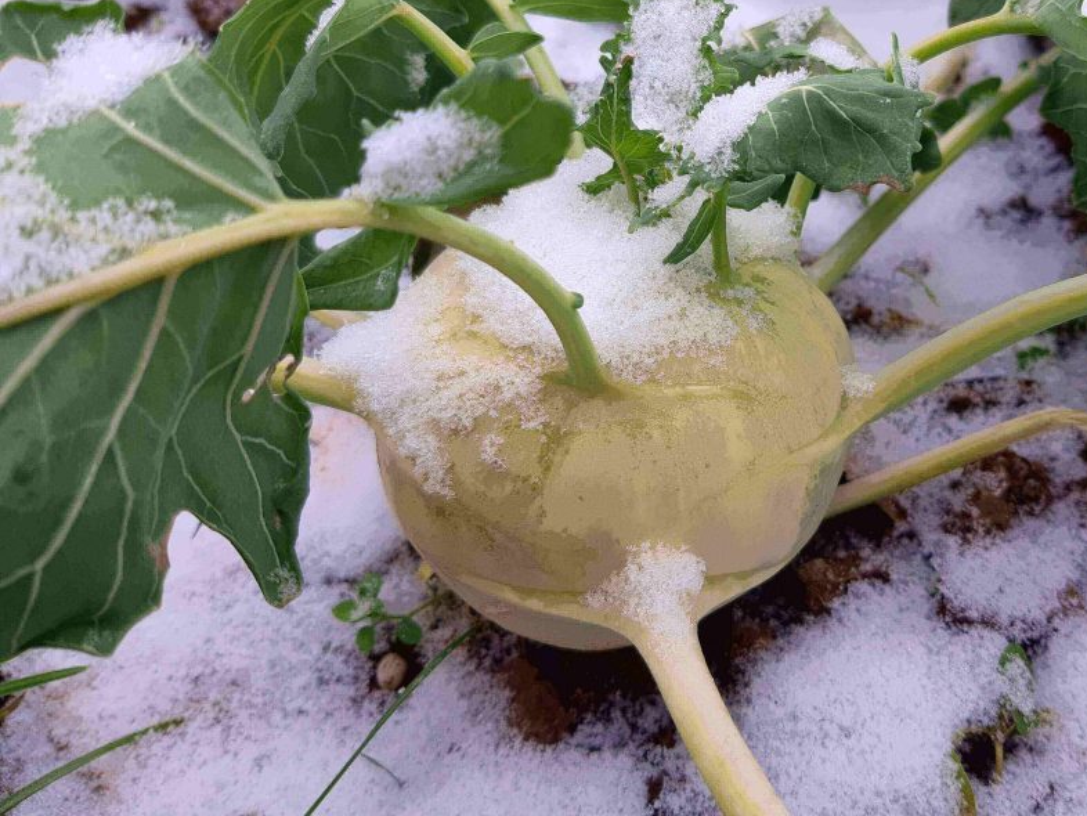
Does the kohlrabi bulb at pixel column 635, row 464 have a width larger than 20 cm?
no
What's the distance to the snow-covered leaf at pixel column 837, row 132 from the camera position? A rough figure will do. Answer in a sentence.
The photo places the snow-covered leaf at pixel column 837, row 132 at a depth of 29 cm.
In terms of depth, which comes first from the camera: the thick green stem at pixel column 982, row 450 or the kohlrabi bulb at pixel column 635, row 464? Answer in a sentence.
The nearer to the camera, of the thick green stem at pixel column 982, row 450 and the kohlrabi bulb at pixel column 635, row 464, is the kohlrabi bulb.
